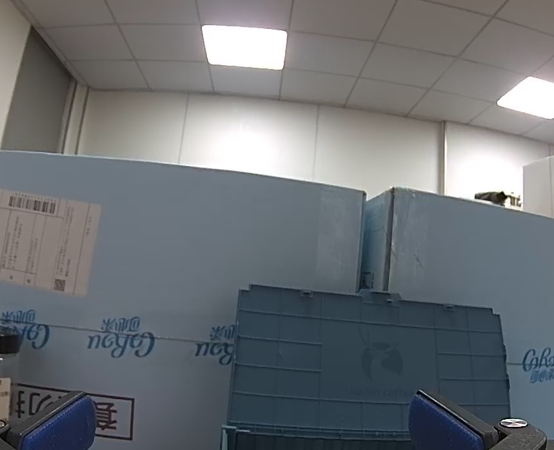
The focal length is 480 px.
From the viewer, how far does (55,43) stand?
3283mm

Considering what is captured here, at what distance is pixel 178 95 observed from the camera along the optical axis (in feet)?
13.886

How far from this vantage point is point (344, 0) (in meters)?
2.645

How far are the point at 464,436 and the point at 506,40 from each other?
3272 mm

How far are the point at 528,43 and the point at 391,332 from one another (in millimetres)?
3130

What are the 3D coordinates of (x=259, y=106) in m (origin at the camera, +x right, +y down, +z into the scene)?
(-0.149, -1.071, 4.245)

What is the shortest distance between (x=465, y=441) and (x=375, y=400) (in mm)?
211

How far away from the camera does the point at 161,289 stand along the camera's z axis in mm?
365

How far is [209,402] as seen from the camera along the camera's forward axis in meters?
0.361

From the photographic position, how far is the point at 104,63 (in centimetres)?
369.1

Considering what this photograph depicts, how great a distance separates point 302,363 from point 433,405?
19.3 cm

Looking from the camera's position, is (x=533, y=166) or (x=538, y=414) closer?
(x=538, y=414)

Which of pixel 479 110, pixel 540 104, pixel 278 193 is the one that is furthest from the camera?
pixel 479 110

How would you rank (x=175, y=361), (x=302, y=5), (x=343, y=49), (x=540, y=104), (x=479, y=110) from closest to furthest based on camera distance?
(x=175, y=361) < (x=302, y=5) < (x=343, y=49) < (x=540, y=104) < (x=479, y=110)

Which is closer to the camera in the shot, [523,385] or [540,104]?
[523,385]

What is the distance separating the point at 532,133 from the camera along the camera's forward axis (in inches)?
161.95

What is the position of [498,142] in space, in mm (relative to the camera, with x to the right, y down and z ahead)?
(2101, -820, 4201)

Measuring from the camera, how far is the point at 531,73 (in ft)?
10.135

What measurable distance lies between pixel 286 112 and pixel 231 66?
2.516 ft

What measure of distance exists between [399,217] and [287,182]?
3.72 inches

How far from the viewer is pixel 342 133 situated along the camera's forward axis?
13.868 feet

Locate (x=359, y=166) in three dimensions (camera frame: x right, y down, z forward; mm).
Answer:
(721, -517, 4169)

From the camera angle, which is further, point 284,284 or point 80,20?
point 80,20
